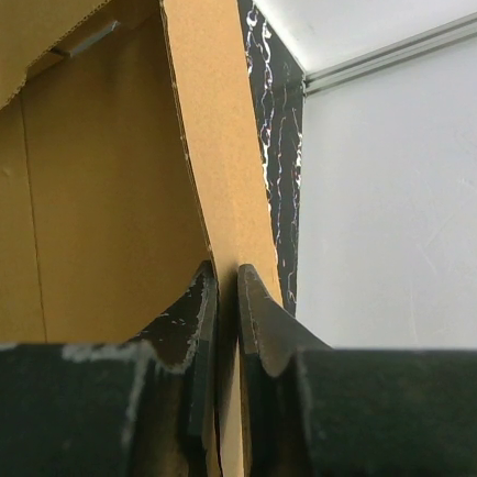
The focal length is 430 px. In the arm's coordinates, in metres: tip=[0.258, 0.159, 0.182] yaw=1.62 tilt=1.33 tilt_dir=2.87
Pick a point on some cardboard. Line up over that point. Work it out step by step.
Cardboard: at (56, 221)
Spot straight below the gripper: (5, 306)
Offset right in the image ≈ -0.002 m
Offset up in the image ≈ 0.041 m
Image right, in the arm's axes = (cos(yaw), sin(yaw)) = (cos(1.62), sin(1.62)) = (-0.049, 0.999)
Image up, in the arm's axes = (-sin(yaw), cos(yaw)) = (-0.999, -0.049)
Move = offset right × image right + offset up × image up = -0.002 × (-0.049, 0.999) + 0.041 × (-0.999, -0.049) = (-0.041, -0.004) m
Goal = tip + move = (0.258, 0.159) + (-0.041, -0.004) = (0.217, 0.155) m
Length of the move = √((-0.041)² + (-0.004)²) = 0.041 m
Lined up already (within 0.02 m)? 0.041 ≥ 0.02, so no
